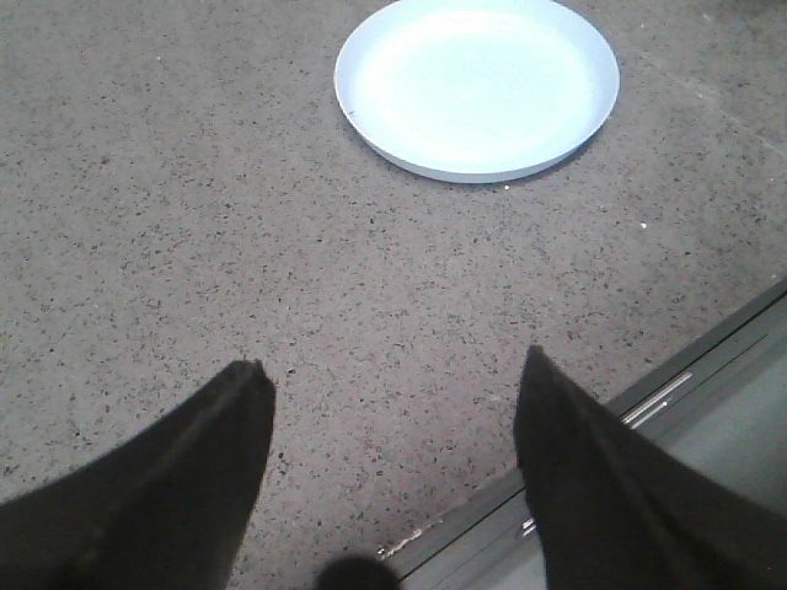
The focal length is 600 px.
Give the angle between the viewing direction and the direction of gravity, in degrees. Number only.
31
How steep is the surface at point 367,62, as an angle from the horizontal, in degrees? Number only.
26
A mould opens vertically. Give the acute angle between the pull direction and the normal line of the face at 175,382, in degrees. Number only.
0
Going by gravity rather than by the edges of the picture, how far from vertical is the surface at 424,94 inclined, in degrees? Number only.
89
